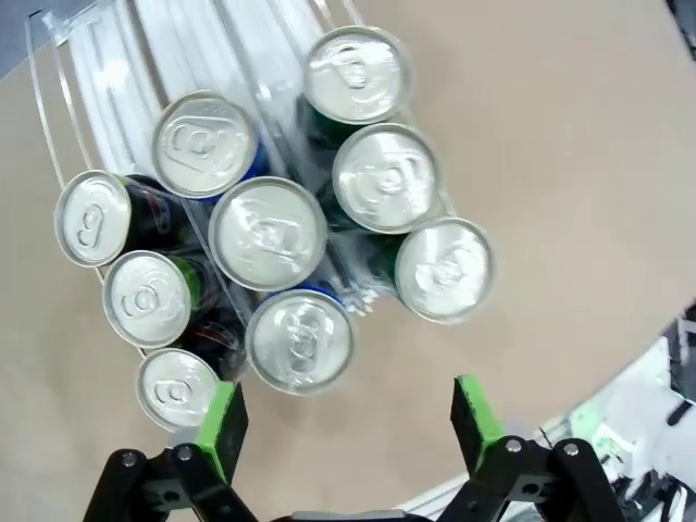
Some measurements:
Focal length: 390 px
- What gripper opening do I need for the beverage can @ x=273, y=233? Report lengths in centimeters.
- I'd estimate 5.4 cm.
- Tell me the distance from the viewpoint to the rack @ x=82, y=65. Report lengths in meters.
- That's 0.269 m.
